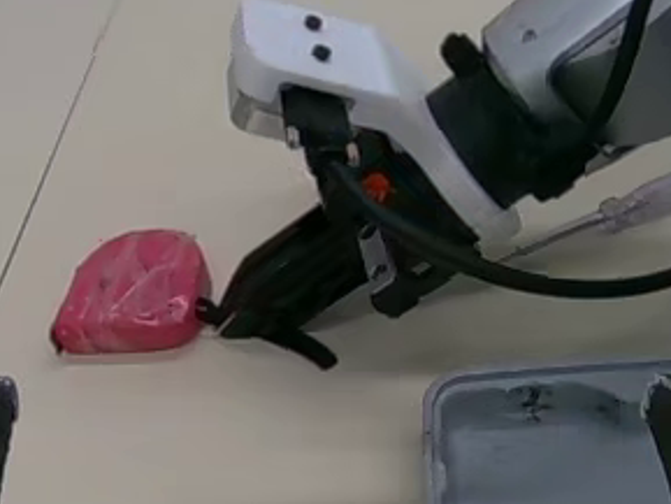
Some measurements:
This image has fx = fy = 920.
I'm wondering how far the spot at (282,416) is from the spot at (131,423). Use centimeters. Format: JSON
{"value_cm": 5.9}
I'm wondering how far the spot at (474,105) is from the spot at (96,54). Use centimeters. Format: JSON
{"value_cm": 33.9}
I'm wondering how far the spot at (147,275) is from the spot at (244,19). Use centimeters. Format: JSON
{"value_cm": 14.1}
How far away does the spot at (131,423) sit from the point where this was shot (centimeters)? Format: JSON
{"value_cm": 33.5}
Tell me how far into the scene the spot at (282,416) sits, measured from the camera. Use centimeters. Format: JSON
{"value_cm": 32.4}
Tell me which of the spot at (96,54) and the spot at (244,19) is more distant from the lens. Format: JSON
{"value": "spot at (96,54)"}
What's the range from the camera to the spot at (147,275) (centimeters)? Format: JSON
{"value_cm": 37.7}
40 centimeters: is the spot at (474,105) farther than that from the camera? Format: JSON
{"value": false}
